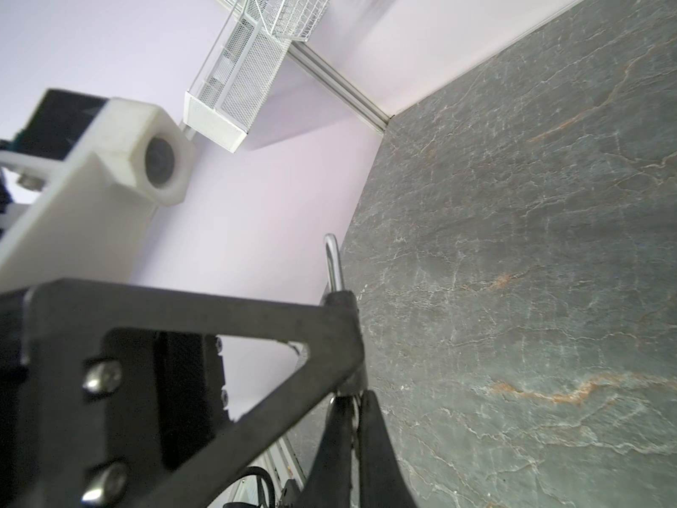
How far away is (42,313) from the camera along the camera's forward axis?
7.1cm

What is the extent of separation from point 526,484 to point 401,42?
2.143ft

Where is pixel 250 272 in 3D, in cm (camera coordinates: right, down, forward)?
(-19.6, 3.8, 65.8)

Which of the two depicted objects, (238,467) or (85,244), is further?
(85,244)

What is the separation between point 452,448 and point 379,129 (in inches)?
27.59

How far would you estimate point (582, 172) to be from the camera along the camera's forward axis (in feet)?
0.874

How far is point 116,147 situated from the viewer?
0.105m

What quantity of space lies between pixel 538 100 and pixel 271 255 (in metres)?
0.558

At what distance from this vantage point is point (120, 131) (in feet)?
0.351

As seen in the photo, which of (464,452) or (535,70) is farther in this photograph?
(535,70)

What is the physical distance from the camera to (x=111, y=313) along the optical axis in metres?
0.075

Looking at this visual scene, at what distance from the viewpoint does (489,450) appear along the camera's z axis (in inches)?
9.87

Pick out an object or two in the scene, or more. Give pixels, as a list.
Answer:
- small silver key [333, 263]

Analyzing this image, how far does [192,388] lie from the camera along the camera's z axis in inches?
4.52

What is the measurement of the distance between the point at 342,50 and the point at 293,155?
24.5cm

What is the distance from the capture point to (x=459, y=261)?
1.169 ft

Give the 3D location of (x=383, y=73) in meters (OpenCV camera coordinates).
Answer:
(0.106, -0.387, 0.636)

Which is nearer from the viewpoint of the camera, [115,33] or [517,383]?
[517,383]
